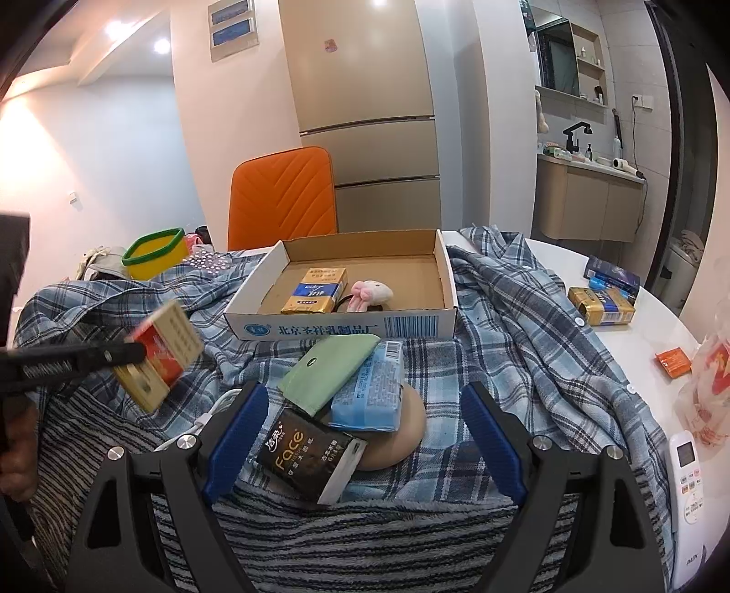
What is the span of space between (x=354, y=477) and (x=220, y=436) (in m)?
0.123

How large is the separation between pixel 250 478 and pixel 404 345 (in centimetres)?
17.1

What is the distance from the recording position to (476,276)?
30.5 centimetres

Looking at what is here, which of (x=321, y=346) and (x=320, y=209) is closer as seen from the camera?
(x=321, y=346)

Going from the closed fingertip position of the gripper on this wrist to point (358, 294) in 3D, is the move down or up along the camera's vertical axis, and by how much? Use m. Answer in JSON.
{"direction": "up", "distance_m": 0.051}

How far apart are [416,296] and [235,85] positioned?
1.701 meters

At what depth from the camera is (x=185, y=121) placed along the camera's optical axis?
120.7 cm

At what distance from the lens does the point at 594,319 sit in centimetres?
23.3

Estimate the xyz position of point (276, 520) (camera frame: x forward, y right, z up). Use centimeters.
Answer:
(12.6, -5.3, -12.7)

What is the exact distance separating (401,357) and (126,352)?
206mm

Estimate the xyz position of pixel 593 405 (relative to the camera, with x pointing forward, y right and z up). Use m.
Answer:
(0.149, 0.172, -0.073)

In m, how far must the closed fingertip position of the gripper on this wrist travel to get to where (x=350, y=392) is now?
0.043

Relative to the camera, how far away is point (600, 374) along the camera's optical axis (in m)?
0.169

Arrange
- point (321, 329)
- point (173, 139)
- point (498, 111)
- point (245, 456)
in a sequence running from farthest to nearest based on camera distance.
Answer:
point (173, 139) → point (498, 111) → point (321, 329) → point (245, 456)

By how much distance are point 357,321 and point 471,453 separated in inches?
5.88

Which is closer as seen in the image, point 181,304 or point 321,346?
point 321,346

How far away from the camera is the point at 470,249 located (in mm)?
424

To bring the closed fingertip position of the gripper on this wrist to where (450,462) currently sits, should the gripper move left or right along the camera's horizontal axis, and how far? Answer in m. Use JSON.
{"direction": "right", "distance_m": 0.054}

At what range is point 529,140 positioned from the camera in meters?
0.892

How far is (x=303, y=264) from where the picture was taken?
0.415m

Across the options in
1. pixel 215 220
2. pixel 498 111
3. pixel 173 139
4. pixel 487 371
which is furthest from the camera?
pixel 173 139

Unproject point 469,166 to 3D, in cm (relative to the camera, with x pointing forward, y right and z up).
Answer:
(127.6, 55.3, 74.9)

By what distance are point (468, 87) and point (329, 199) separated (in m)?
1.053

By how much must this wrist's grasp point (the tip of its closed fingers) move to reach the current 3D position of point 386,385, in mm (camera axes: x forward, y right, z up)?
(42, 13, -12)

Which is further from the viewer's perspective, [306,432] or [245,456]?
[306,432]

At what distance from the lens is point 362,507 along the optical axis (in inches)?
4.91

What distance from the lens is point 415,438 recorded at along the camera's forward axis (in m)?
0.170
